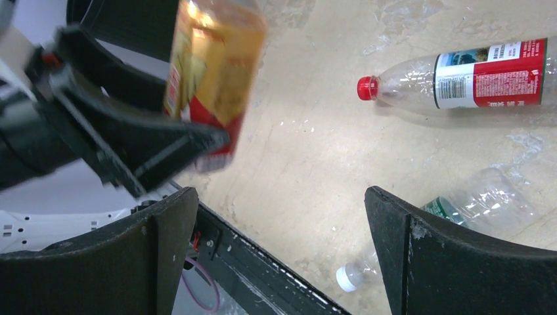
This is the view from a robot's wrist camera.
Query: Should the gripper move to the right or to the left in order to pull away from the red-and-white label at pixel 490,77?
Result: Left
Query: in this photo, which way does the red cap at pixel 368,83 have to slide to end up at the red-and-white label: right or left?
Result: Right
